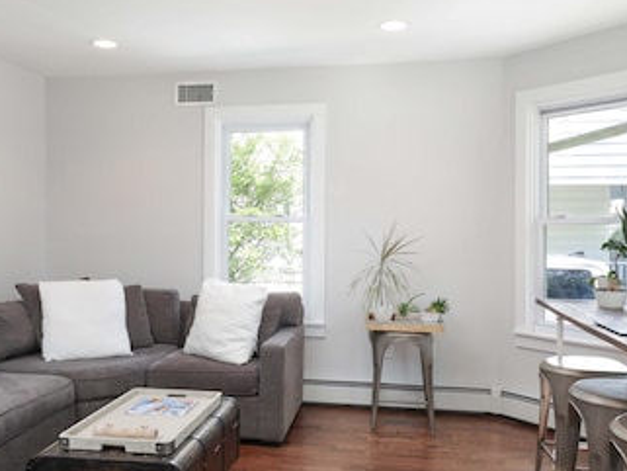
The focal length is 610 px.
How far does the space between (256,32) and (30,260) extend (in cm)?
247

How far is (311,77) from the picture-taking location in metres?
4.51

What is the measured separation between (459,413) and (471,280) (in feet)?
3.09

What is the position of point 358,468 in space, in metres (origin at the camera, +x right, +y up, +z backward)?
(0.23, -1.26, -3.35)

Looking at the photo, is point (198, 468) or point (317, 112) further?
point (317, 112)

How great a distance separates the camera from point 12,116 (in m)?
4.28

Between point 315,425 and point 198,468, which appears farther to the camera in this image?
point 315,425

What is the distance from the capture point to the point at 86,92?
467cm

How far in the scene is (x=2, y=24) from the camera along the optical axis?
134 inches

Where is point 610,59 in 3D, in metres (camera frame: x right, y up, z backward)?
(1.74, 1.04, -3.80)

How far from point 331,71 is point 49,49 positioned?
77.6 inches

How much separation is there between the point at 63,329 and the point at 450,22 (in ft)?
9.64

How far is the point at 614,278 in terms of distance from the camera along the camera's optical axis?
322 centimetres

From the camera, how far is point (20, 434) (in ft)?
9.08

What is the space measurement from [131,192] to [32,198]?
0.76 meters

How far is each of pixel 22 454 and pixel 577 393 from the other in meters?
2.46

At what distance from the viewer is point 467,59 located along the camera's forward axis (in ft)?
14.4

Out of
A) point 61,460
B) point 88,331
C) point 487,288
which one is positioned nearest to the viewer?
point 61,460

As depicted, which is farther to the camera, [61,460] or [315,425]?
[315,425]

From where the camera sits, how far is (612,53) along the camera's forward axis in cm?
379

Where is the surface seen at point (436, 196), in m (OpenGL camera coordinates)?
(0.86, 0.28, -4.44)

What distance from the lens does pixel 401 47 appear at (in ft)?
13.3

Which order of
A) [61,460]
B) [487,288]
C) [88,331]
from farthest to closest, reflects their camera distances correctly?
[487,288] → [88,331] → [61,460]
